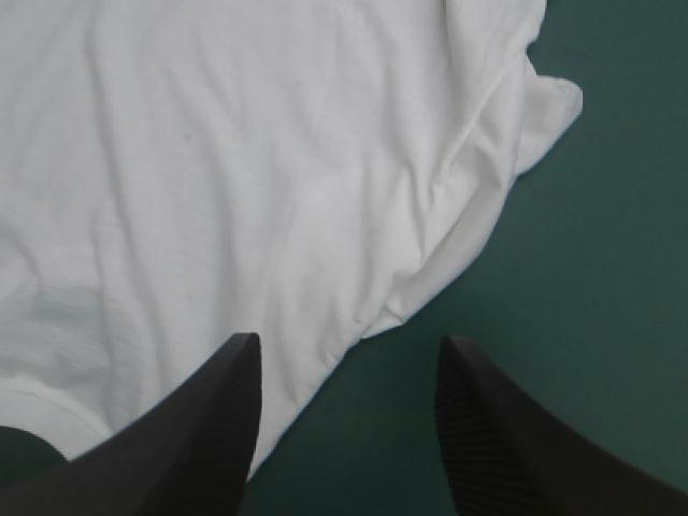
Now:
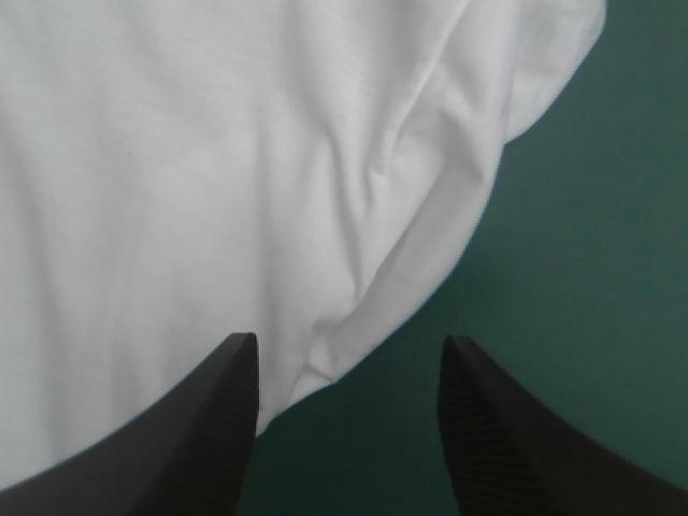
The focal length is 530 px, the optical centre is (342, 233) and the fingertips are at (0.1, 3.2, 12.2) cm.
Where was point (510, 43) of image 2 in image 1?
[519, 112]
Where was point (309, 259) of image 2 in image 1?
[392, 236]
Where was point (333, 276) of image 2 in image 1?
[407, 248]
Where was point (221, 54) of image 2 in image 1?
[345, 123]
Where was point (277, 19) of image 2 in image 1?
[380, 104]
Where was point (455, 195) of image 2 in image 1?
[485, 197]
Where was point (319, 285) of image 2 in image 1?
[398, 253]
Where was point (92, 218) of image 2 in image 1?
[263, 214]
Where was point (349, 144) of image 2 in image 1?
[421, 171]
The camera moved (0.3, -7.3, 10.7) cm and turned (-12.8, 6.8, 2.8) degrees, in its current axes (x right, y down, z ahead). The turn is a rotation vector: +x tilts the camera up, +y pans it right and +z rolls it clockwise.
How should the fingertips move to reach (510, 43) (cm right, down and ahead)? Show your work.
Same point in image 1: (519, 112)
Lens distortion: small
Without the rotation = (519, 112) rotated by (12.8, -6.8, -2.8) degrees = (453, -23)
Shift in y = -23 − 43 = -66 px
Pixels from centre = -23 − 233 = -256 px
Depth = (focal length × move down − pixels from centre × move ahead) ÷ shift = (530 × (-7.3) − (-256) × 10.7) ÷ (-66) = (-3869 − (-2739.2)) ÷ (-66) = -1129.8 ÷ (-66) = 17.1 cm
Right of the camera = (x − centre x) × depth ÷ focal length = (510 − 342) × 17.1 ÷ 530 = 5.4 cm
Down from the camera = (y − centre y) × depth ÷ focal length = (43 − 233) × 17.1 ÷ 530 = -6.1 cm
From the fingertips = (right, down, depth) − fingertips = (5.4, -6.1, 17.1) − (0.1, 3.2, 12.2) = (5.3, -9.3, 4.9) cm
Is that point where the fingertips would close? no
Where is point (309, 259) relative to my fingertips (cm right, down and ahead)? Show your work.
Same point in image 1: (392, 236)
Lens distortion: small
Without the rotation = (392, 236) rotated by (12.8, -6.8, -2.8) degrees = (326, 115)
Shift in y = 115 − 259 = -144 px
Pixels from centre = 115 − 233 = -118 px
Depth = (focal length × move down − pixels from centre × move ahead) ÷ shift = (530 × (-7.3) − (-118) × 10.7) ÷ (-144) = (-3869 − (-1262.6)) ÷ (-144) = -2606.4 ÷ (-144) = 18.1 cm
Right of the camera = (x − centre x) × depth ÷ focal length = (309 − 342) × 18.1 ÷ 530 = -1.1 cm
Down from the camera = (y − centre y) × depth ÷ focal length = (259 − 233) × 18.1 ÷ 530 = 0.9 cm
From the fingertips = (right, down, depth) − fingertips = (-1.1, 0.9, 18.1) − (0.1, 3.2, 12.2) = (-1.2, -2.3, 5.9) cm
Is that point where the fingertips would close? no
